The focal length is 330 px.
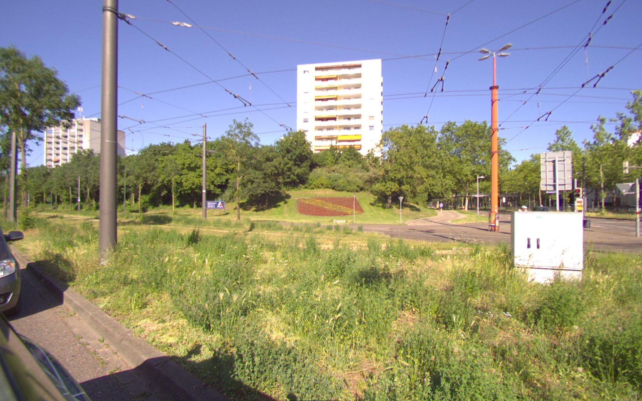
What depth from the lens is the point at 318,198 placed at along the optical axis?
2018 inches

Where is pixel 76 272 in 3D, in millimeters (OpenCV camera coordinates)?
(-4558, 1360, 6342)

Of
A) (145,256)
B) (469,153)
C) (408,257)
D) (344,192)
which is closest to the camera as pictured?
(145,256)

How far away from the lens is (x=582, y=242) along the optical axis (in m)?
6.25

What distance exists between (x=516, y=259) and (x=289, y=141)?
47.3m

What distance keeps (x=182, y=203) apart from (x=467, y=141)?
57.8 meters

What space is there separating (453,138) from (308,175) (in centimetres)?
3801

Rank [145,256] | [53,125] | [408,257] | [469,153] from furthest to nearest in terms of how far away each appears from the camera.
[469,153]
[53,125]
[408,257]
[145,256]

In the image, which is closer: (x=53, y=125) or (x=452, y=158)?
(x=53, y=125)

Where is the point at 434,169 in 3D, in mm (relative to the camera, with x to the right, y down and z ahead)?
(24990, -6126, 70428)

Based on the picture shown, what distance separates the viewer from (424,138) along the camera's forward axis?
7195 centimetres

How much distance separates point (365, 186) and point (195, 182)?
1048 inches

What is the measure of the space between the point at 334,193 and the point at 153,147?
3507 cm

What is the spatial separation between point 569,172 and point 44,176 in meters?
90.6

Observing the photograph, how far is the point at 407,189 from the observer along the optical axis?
4510 centimetres

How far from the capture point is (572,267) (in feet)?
20.7

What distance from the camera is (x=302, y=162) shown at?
2157 inches

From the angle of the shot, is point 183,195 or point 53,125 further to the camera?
point 183,195

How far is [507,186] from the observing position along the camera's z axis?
7909 cm

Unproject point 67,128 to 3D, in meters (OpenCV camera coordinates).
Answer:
(-11.78, -3.29, 15.83)

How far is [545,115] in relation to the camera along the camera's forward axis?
14287 mm

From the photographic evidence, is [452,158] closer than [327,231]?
No

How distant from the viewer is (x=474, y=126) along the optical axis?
6976 centimetres
